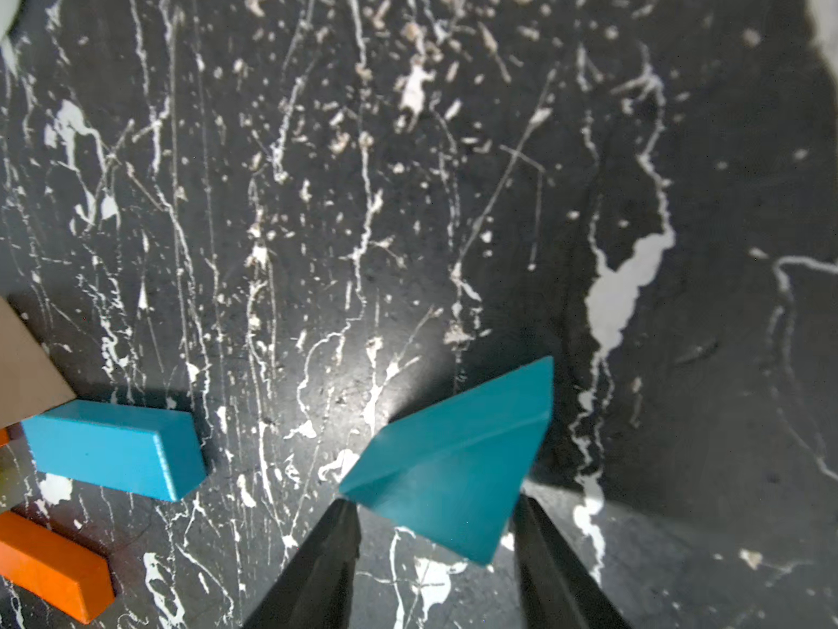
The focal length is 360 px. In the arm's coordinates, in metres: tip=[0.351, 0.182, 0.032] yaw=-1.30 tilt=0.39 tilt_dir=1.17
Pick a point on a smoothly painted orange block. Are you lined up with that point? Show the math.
Smoothly painted orange block: at (36, 558)
Where the gripper would land: (458, 467)
Error right in the image ≈ -0.231 m
Error up in the image ≈ -0.097 m
Image right, in the arm's axes = (cos(yaw), sin(yaw)) = (cos(-1.30), sin(-1.30)) = (0.267, -0.964)
Image up, in the arm's axes = (-sin(yaw), cos(yaw)) = (0.964, 0.267)
Move = error right × image right + error up × image up = -0.231 × (0.267, -0.964) + (-0.097) × (0.964, 0.267) = (-0.155, 0.197) m
New position = tip + move = (0.351, 0.182) + (-0.155, 0.197) = (0.196, 0.379) m
Distance to move = √((-0.155)² + 0.197²) = 0.251 m
Lined up (within 0.02 m)? 0.251 ≥ 0.02, so no
